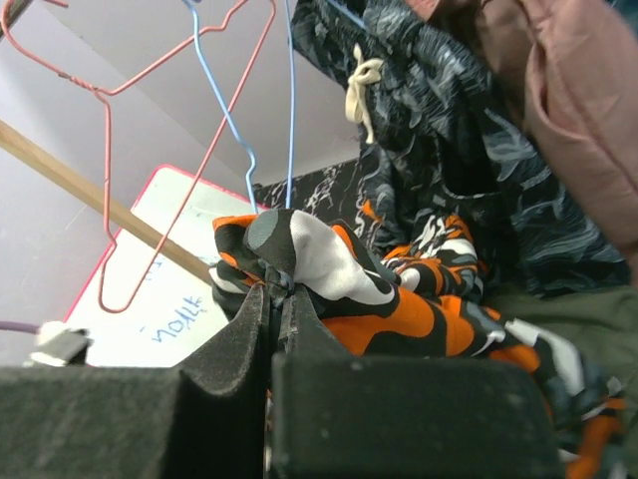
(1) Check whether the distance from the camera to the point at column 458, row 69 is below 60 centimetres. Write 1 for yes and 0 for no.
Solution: 1
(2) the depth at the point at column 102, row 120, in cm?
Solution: 89.2 centimetres.
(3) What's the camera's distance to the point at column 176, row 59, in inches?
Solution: 34.3 inches.
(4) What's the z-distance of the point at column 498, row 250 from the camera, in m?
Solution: 0.512 metres.
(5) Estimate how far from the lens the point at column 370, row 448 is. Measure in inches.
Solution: 1.2 inches.
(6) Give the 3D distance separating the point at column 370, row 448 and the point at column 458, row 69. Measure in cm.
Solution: 28.9 centimetres.
